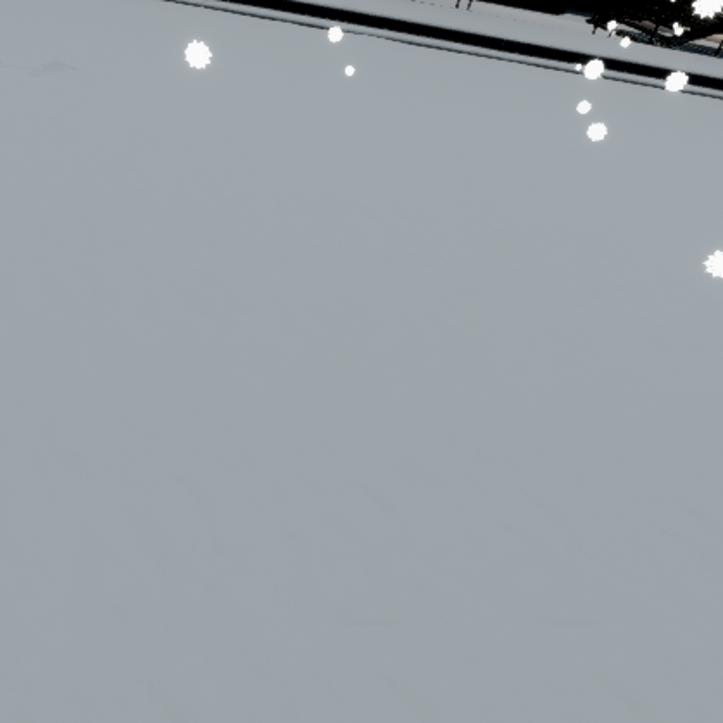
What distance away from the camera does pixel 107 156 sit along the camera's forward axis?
3581 mm

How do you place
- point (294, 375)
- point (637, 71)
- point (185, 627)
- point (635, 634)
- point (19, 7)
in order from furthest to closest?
1. point (637, 71)
2. point (19, 7)
3. point (294, 375)
4. point (635, 634)
5. point (185, 627)

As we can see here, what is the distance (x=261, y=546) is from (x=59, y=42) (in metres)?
5.97

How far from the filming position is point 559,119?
271 inches

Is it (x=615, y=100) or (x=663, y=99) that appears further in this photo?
(x=663, y=99)

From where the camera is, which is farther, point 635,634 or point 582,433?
point 582,433

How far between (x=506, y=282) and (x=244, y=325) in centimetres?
169

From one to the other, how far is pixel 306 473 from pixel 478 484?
0.66 metres

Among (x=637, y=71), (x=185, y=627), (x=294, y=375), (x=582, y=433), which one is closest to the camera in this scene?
(x=185, y=627)

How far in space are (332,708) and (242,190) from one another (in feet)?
10.1

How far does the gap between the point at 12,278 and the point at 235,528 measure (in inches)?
65.9

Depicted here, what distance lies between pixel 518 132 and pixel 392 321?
4.24 metres

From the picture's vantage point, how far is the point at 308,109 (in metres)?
5.26

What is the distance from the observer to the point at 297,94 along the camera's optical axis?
5.56 metres

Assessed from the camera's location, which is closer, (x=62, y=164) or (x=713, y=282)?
(x=62, y=164)

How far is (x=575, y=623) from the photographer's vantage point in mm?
1851

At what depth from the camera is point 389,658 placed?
160cm

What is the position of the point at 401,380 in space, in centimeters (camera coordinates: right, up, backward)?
(17, -8, -251)

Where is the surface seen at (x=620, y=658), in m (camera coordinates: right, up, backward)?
(0.77, -0.89, -1.78)

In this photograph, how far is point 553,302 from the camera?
336 cm

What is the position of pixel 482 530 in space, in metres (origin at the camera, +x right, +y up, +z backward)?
(0.42, -0.59, -2.02)

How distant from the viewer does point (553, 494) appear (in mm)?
2217

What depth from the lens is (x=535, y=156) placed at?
18.2ft
